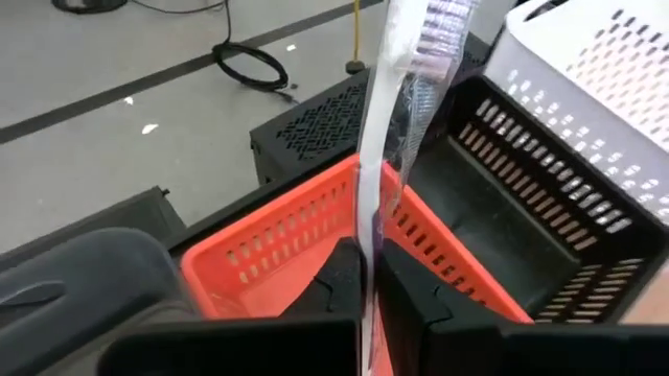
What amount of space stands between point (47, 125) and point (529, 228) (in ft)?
5.171

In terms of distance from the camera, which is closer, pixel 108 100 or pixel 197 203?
pixel 197 203

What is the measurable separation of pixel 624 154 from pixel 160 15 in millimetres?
1901

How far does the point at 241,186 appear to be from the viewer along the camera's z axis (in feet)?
3.850

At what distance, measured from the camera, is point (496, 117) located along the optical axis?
23.5 centimetres

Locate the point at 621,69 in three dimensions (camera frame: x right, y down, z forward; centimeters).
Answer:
(24.1, -10.3, 28.4)

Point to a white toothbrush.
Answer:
(378, 157)

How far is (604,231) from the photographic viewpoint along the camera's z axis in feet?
0.673

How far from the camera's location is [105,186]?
113.2cm

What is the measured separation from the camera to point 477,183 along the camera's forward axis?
0.833ft

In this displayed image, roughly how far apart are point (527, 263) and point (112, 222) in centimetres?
59.9

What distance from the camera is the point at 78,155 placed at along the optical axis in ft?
3.874

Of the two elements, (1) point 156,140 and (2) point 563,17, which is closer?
(2) point 563,17

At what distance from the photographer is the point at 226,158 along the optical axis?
1224 mm

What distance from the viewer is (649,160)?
0.178 metres

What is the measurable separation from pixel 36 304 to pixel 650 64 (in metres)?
0.419

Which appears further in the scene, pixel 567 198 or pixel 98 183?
pixel 98 183

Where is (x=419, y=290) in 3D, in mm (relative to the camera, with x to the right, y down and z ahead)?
(17, 21, 70)
